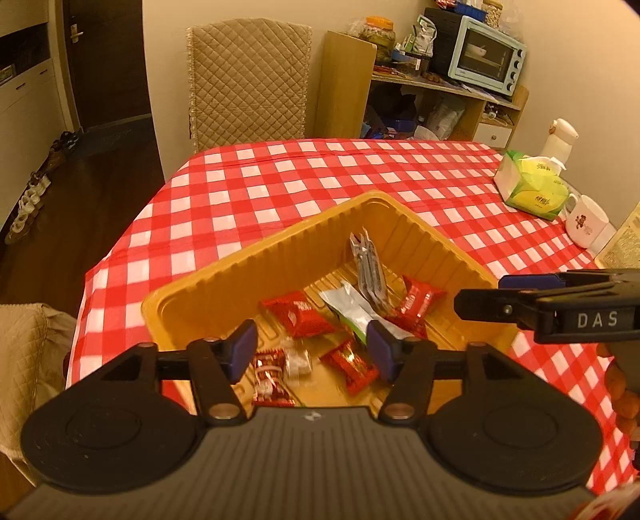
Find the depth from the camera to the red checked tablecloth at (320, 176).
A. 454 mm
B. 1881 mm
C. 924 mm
A
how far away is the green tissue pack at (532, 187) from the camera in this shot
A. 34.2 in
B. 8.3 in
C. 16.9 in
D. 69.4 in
C
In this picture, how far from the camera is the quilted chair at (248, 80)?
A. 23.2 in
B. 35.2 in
B
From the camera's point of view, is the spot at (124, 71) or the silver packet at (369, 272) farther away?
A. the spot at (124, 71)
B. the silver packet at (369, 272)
A
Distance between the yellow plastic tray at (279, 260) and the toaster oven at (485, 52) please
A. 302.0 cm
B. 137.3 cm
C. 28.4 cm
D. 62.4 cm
B
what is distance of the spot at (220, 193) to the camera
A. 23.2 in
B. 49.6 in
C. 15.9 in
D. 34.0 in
C
